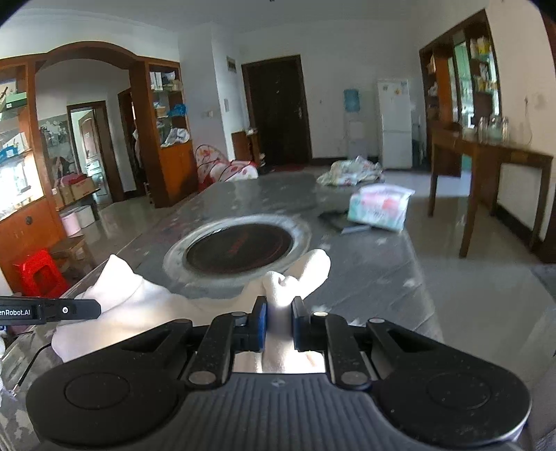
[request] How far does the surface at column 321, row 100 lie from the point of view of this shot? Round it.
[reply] 150 inches.
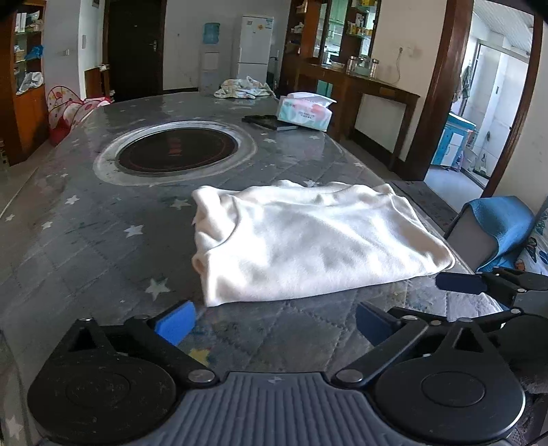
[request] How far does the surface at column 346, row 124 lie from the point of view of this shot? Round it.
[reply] 98 inches.
